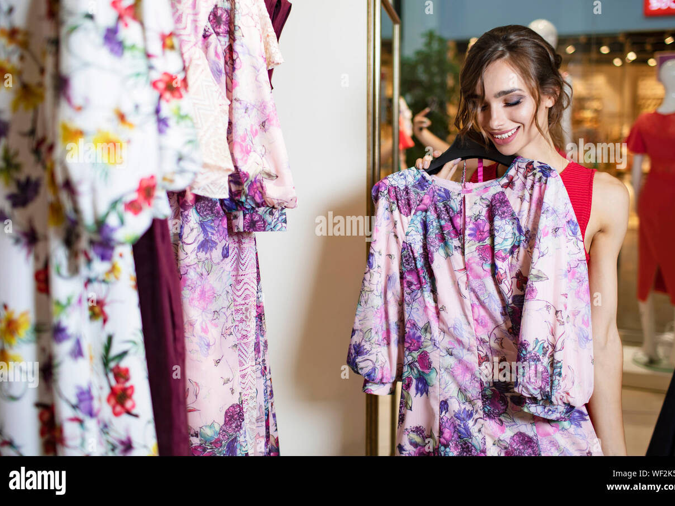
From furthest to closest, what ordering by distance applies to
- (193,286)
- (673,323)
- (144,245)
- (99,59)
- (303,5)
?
1. (673,323)
2. (303,5)
3. (193,286)
4. (144,245)
5. (99,59)

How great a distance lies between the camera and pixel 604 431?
4.05 feet

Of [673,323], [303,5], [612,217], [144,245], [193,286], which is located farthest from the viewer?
[673,323]

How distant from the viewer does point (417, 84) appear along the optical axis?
1.96m

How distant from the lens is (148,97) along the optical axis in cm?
67

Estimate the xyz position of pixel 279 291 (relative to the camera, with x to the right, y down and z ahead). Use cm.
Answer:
(-19, 12, 167)

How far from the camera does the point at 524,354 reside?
106 centimetres

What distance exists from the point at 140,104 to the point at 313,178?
98 cm

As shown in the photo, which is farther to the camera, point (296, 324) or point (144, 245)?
point (296, 324)

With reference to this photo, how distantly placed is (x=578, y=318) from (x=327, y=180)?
2.74 feet

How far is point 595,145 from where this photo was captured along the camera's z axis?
2781mm

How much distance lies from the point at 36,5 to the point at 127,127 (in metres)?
0.23

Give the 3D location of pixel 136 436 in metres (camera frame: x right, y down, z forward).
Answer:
(-0.28, 0.25, 0.73)

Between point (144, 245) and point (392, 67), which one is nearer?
point (144, 245)

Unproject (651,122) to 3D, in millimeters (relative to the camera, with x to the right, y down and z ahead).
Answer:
(1677, -699, 2759)

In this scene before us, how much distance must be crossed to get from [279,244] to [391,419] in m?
0.73

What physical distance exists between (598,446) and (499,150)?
0.71m

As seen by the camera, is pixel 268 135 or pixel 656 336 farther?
pixel 656 336

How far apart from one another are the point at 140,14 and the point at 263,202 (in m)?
0.41

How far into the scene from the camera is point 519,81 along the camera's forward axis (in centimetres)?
120

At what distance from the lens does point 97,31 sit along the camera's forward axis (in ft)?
2.12

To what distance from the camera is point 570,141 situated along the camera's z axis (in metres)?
2.27

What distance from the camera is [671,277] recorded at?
109 inches
